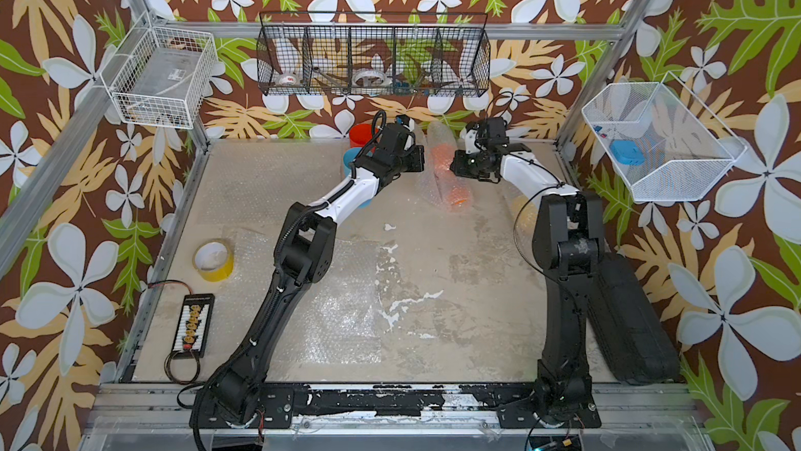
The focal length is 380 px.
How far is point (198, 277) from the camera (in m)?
0.93
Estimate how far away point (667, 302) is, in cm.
83.0
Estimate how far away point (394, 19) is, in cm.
94.3
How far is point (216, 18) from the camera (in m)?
0.94
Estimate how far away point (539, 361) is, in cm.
70.3
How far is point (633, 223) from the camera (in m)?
0.93
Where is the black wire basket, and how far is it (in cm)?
(323, 53), 101.9 cm
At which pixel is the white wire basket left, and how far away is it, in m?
(162, 76), 0.875 m
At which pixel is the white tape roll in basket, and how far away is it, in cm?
(368, 73), 100.0 cm
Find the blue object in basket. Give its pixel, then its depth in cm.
(628, 152), 83.4 cm
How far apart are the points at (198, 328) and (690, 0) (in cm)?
127.9
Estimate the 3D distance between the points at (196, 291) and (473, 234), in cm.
72.2
